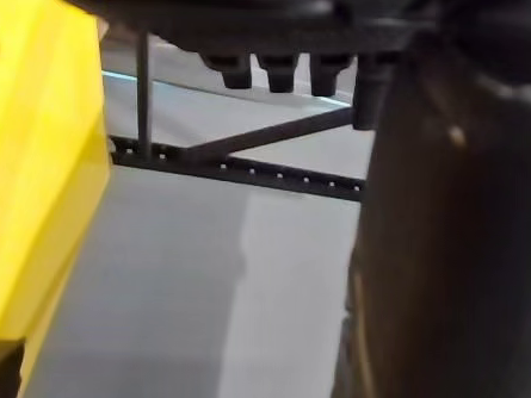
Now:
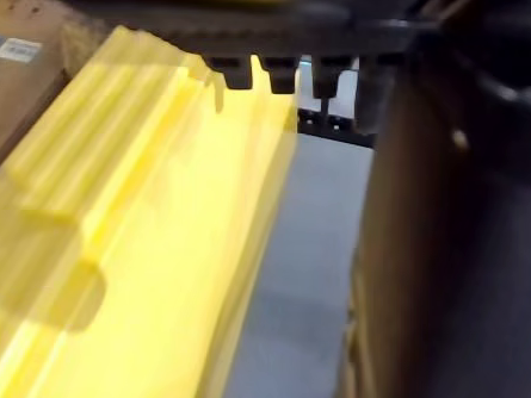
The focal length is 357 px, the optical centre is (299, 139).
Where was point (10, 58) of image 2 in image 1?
out of view
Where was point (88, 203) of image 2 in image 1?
out of view
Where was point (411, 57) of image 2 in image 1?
on the gripper
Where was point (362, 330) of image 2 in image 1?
on the gripper
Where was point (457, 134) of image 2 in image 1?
on the gripper
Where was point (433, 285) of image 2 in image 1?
on the gripper
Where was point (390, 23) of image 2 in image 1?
on the gripper
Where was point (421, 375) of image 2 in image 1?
on the gripper
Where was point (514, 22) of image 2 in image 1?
on the gripper
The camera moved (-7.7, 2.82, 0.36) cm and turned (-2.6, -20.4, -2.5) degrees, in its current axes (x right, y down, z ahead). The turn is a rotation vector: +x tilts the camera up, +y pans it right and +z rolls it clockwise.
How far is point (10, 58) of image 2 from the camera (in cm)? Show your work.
Match in image 1: out of view, so can't triangulate
Depth ≈ 38.6 cm
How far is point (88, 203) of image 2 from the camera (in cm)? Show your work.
Match in image 1: out of view, so can't triangulate
Depth ≈ 13.0 cm
